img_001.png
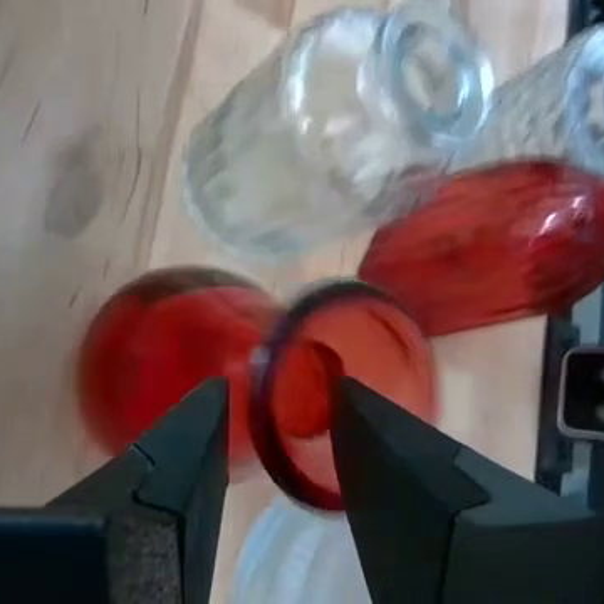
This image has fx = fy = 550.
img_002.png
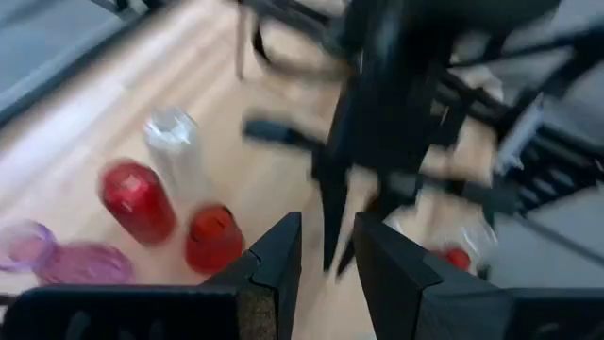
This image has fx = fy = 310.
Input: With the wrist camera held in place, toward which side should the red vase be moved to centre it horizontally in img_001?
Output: left
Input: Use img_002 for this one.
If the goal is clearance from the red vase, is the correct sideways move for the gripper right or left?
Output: right
